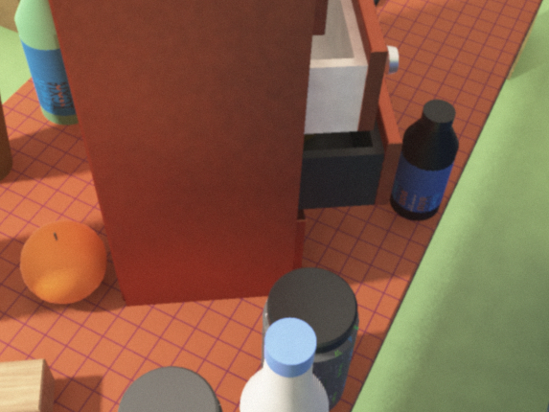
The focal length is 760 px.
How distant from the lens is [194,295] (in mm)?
716

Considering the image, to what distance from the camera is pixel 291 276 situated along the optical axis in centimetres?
58.7

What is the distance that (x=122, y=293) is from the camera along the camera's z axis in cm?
71.2

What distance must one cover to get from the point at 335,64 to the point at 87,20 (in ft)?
0.568

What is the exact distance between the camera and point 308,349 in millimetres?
445

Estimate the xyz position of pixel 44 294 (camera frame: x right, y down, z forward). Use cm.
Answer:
(-20.4, 7.8, 68.1)

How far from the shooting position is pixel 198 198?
0.600m

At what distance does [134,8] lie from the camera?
0.448 meters

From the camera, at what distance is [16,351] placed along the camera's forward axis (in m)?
0.690

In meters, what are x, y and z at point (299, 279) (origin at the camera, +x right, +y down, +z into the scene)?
(0.019, 0.056, 0.586)

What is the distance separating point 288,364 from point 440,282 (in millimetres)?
1425

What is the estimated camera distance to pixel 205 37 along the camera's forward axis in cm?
47.1

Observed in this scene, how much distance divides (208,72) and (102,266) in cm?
27.3

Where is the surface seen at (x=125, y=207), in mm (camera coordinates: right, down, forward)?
(-117, 1, 600)

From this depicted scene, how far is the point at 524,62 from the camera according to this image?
228.1 centimetres
